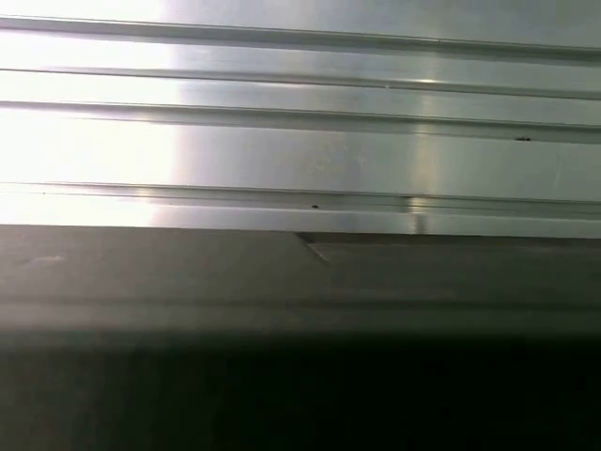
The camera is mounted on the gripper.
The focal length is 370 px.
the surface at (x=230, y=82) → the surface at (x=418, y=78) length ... 0.09m
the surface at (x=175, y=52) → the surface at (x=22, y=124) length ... 0.08m
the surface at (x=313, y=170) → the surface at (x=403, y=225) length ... 0.06m
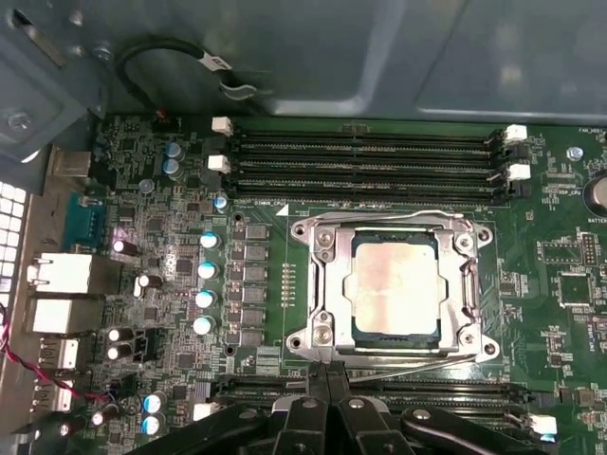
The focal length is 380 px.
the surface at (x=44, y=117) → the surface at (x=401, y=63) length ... 0.14m
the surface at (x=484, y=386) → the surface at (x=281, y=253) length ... 0.12m
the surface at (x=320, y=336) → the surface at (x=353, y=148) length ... 0.10m
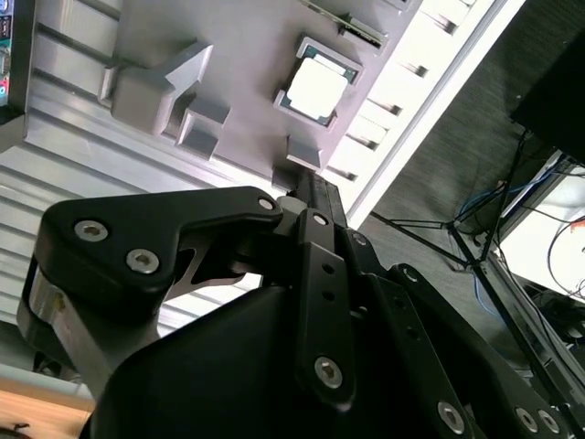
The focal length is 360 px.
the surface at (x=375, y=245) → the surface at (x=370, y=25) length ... 1.26m
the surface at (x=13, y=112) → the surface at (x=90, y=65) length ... 0.08m
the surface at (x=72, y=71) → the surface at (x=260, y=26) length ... 0.18m
